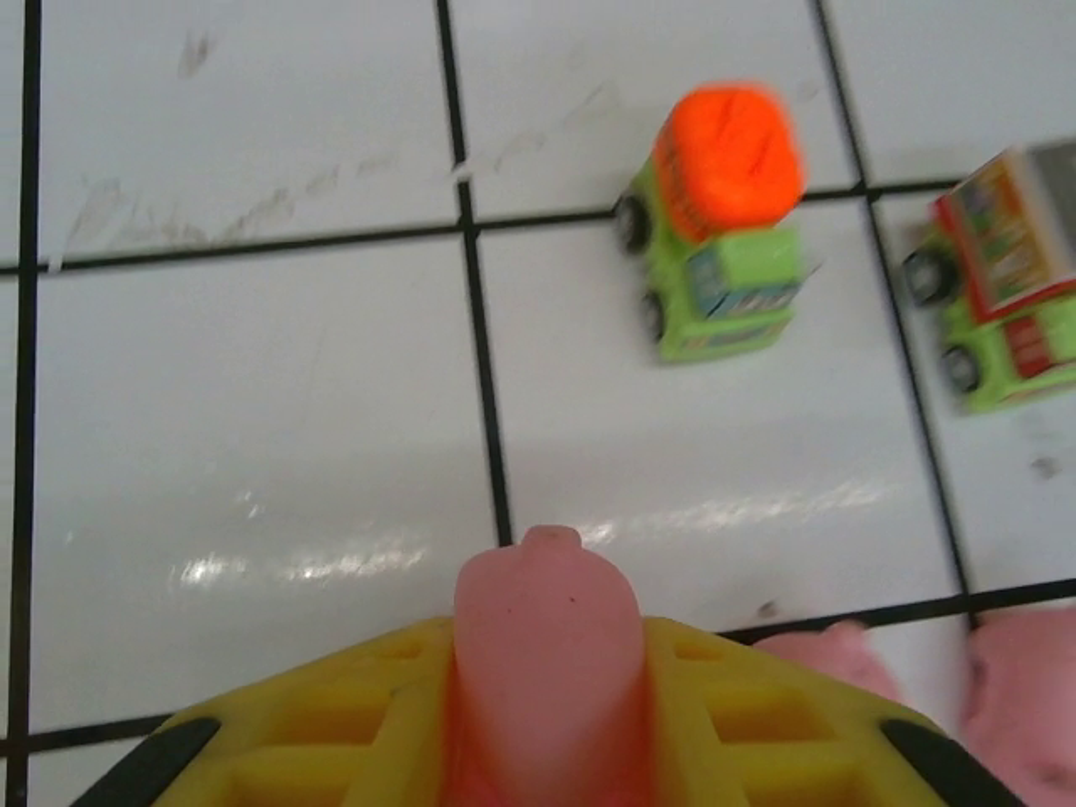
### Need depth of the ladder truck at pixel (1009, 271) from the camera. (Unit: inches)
5.3 inches.

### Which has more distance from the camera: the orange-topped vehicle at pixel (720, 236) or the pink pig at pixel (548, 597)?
The orange-topped vehicle is deeper.

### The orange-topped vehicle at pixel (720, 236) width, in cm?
Approximately 4.0 centimeters.

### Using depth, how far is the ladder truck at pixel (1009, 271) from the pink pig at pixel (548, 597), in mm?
Roughly 118 millimeters.

